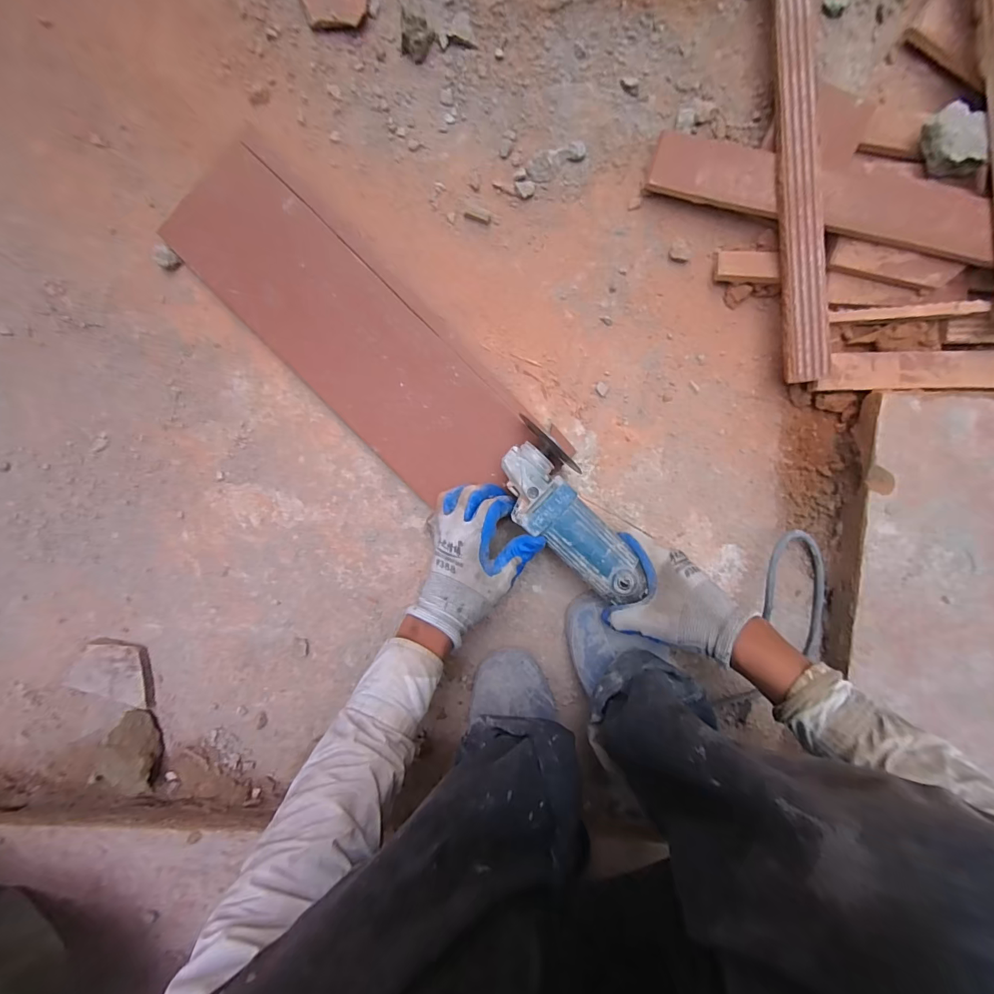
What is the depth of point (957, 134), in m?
0.414
